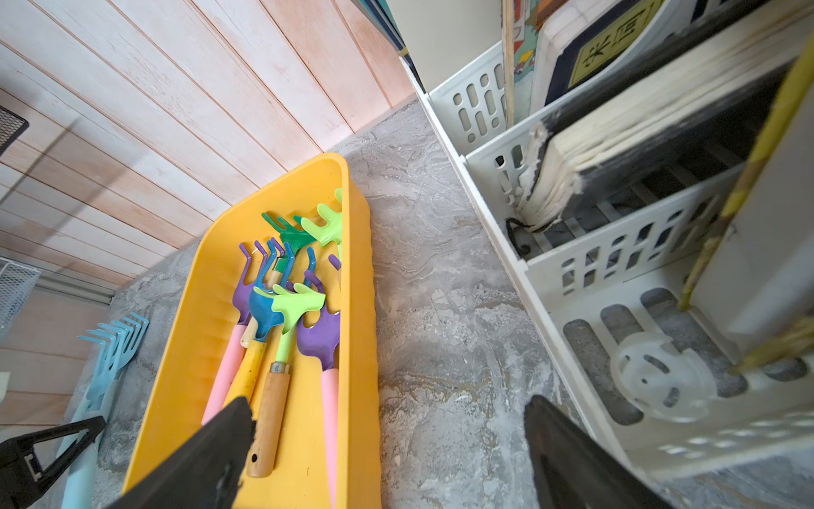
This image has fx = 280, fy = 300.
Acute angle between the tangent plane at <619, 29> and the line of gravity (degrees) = 18
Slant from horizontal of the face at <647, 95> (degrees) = 25
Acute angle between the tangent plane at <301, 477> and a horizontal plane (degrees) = 6
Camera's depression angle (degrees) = 51
